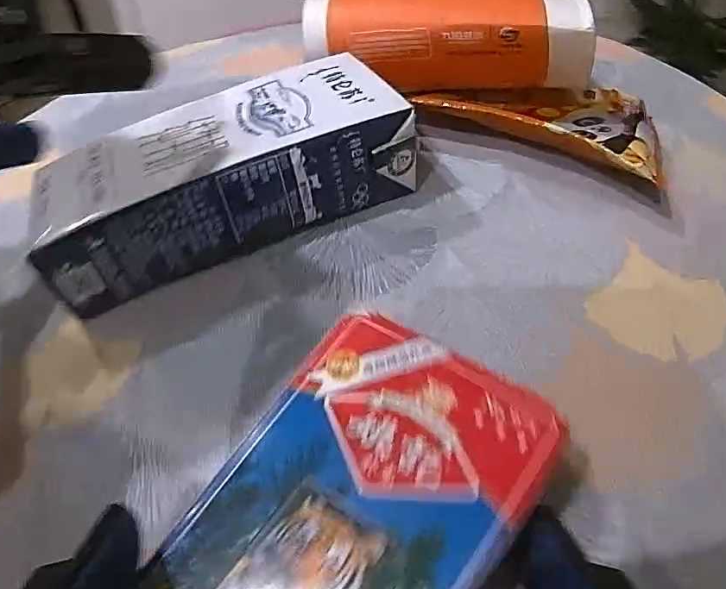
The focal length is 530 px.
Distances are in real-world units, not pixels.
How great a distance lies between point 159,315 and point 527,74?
16.7 cm

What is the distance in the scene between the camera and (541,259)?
0.549 ft

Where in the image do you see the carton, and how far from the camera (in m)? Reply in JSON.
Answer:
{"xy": [232, 180], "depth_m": 0.156}

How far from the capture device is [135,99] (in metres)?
0.273

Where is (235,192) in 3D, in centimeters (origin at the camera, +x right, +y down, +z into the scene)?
(-3.9, -3.2, 16.0)

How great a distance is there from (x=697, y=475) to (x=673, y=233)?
94mm

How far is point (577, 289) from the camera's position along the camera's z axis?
0.158 m

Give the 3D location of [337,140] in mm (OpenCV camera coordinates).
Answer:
(-8, -49, 162)

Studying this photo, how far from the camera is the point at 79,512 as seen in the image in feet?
0.390

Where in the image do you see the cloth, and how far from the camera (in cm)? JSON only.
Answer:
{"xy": [724, 335], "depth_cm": 14.2}

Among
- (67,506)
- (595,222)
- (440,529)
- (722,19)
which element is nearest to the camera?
(440,529)

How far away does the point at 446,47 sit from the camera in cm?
19.2

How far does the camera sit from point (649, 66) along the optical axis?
26.5 centimetres

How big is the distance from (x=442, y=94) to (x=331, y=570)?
0.632 ft

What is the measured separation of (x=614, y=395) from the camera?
133 mm

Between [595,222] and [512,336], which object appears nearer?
[512,336]

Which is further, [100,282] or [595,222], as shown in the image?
[595,222]

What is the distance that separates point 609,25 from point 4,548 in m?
2.144

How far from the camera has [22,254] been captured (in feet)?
0.643
